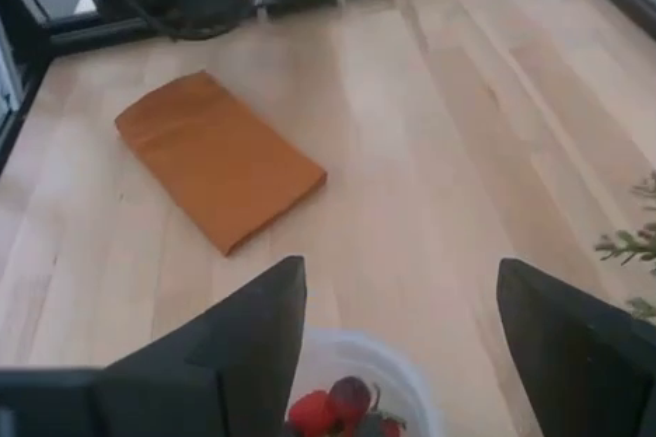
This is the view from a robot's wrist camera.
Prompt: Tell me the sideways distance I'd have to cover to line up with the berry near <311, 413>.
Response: 0.039 m left, roughly.

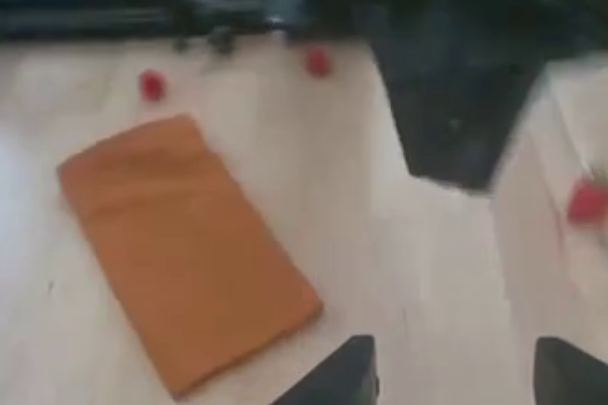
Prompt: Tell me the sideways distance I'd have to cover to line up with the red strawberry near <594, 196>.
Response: 0.140 m right, roughly.

